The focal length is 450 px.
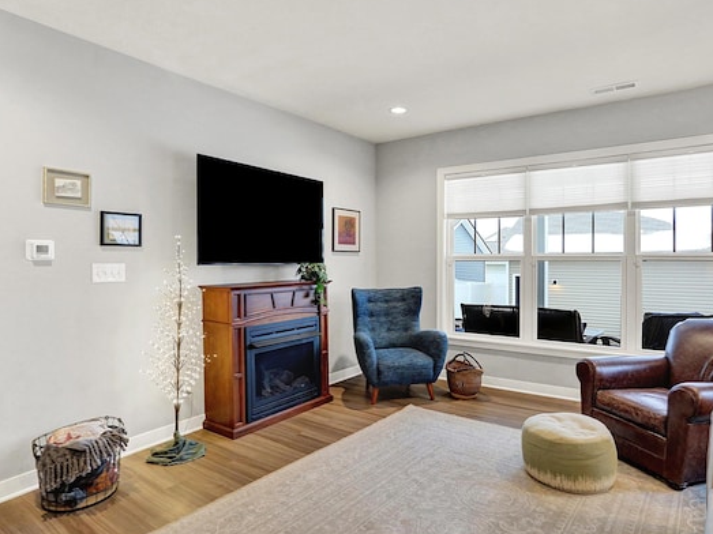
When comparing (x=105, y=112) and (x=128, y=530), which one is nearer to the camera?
(x=128, y=530)

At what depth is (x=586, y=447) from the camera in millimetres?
2408

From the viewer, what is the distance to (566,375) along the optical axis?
420 centimetres

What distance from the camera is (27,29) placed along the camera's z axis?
266 cm

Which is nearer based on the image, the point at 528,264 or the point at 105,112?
the point at 105,112

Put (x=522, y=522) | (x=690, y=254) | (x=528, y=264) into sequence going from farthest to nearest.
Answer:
1. (x=528, y=264)
2. (x=690, y=254)
3. (x=522, y=522)

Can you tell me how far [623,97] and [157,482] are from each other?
4.61 m

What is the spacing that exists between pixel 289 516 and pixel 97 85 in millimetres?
2887

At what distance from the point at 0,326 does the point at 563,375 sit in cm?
435

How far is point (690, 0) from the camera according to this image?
7.88 feet

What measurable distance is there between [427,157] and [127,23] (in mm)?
3214

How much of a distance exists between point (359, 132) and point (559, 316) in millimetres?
2865

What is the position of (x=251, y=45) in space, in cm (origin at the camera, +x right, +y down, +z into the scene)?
(-69, -146, 297)

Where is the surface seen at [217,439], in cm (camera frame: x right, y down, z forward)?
(-103, 129, 335)

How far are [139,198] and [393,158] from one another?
301 cm

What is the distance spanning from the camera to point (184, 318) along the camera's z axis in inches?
135

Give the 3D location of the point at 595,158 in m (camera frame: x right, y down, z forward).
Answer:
(2.20, -1.00, 4.08)

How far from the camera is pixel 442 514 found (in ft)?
7.53

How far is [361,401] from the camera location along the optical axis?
420 centimetres

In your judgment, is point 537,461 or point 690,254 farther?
point 690,254

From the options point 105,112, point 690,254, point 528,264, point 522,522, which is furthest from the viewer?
point 528,264

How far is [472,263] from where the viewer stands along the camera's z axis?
16.0 feet

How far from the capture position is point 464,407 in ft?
13.0
